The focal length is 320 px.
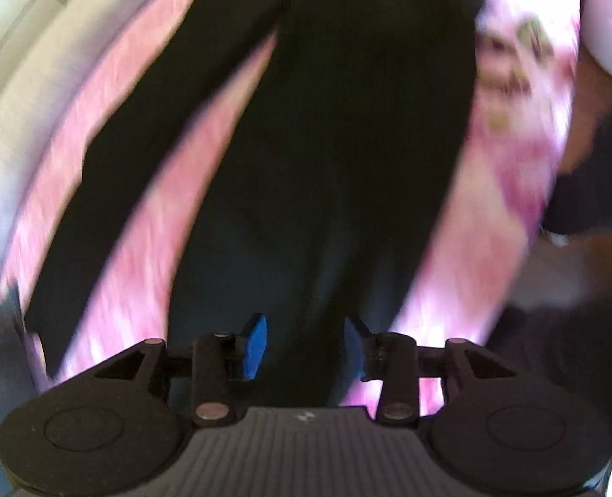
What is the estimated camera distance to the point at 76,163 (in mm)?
411

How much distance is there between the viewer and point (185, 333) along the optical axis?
0.866 ft

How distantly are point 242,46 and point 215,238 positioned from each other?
0.230 m

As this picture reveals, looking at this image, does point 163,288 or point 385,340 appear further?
point 163,288

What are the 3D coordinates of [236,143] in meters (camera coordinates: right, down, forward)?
(-0.066, -0.098, 0.283)

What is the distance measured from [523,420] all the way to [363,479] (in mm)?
38

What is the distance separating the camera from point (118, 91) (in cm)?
41.1

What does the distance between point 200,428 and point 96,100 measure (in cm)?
60.9

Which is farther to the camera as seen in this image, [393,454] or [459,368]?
[459,368]

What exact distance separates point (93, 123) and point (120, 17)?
1.099 ft

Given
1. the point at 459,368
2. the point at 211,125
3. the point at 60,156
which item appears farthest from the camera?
the point at 60,156

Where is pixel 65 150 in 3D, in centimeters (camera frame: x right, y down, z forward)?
(-44.2, -17.9, 43.8)

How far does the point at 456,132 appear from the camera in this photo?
0.701ft

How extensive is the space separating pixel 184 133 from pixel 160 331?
0.211 m

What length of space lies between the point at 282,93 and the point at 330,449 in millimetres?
291

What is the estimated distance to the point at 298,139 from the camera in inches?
10.17

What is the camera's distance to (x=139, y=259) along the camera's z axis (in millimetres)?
305

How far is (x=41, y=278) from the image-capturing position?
0.394 meters

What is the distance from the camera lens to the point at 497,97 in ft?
0.671

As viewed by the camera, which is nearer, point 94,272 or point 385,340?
point 385,340

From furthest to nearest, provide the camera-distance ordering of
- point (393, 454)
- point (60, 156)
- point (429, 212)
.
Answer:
point (60, 156), point (429, 212), point (393, 454)

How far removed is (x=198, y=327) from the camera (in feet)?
0.855

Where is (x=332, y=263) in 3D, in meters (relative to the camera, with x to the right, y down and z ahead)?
(0.019, 0.011, 0.231)
